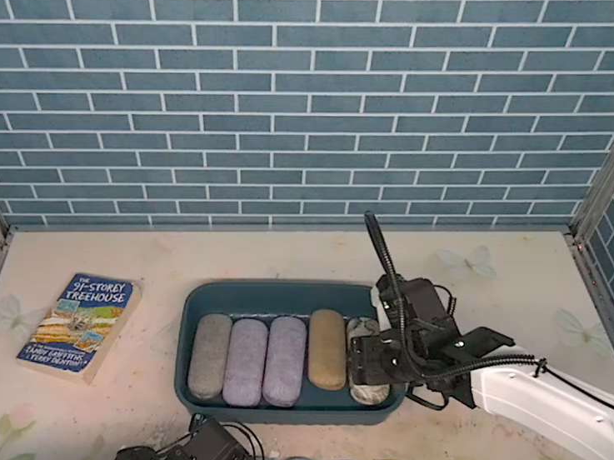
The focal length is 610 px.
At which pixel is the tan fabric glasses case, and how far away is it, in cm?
(326, 327), 105.3 cm
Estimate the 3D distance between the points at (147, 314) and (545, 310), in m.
0.724
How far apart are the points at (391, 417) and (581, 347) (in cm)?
38.4
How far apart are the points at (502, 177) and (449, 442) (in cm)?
52.8
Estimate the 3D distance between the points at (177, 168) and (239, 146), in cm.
13.2
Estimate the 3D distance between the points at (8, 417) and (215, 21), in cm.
69.7
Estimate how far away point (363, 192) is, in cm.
121.1
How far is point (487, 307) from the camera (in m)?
1.125
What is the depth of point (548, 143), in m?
1.118
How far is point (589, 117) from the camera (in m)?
1.075
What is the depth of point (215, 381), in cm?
97.6
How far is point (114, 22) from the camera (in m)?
0.943
